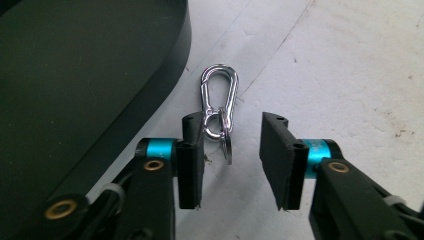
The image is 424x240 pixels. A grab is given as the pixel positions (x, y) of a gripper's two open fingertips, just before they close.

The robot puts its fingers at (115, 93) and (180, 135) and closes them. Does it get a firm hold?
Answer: Yes

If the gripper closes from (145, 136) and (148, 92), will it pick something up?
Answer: No

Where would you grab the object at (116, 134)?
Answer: [[133, 81], [159, 154]]

